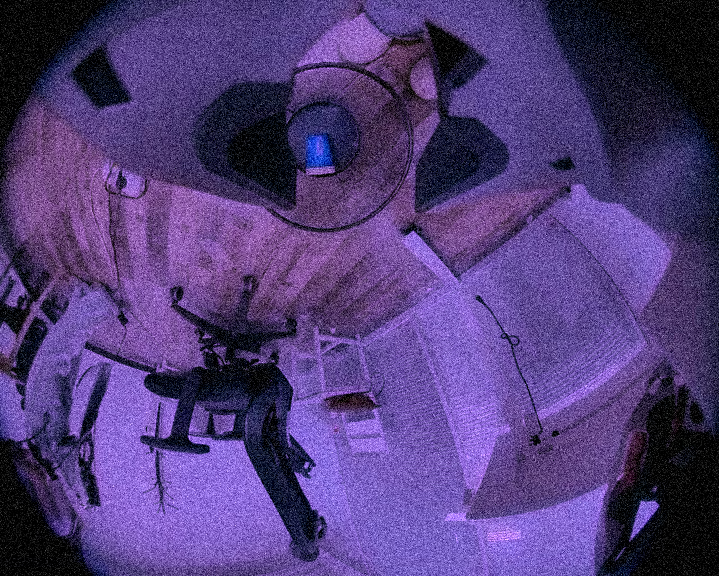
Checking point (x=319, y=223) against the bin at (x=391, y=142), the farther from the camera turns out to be point (x=319, y=223).
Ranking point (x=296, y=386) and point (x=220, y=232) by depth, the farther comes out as point (x=296, y=386).
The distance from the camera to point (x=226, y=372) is 48.2 cm.
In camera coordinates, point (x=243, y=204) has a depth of 39.6 cm.
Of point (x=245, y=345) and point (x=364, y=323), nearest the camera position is point (x=245, y=345).
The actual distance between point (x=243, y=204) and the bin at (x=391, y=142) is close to 44.8 cm.
